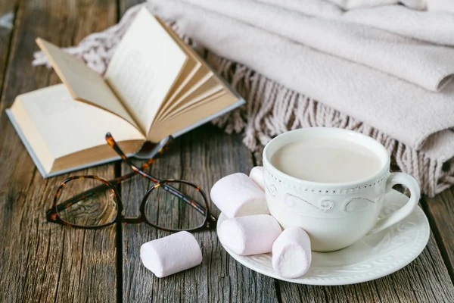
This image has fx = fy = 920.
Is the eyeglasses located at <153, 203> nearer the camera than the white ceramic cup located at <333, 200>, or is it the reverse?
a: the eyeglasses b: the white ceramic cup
b: the white ceramic cup
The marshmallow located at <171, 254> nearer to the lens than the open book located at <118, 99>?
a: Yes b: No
a: Yes
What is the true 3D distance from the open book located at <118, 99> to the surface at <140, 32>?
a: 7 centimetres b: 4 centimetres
a: 7 centimetres
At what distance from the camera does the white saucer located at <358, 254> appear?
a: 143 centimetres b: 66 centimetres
b: 66 centimetres
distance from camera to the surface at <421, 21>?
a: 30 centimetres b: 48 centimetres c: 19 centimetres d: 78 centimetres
d: 78 centimetres
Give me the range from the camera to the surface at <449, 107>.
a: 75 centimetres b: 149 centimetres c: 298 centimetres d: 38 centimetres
a: 75 centimetres
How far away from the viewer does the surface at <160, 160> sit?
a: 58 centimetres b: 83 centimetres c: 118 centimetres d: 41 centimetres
b: 83 centimetres
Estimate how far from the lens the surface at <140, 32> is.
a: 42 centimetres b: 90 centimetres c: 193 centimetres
b: 90 centimetres
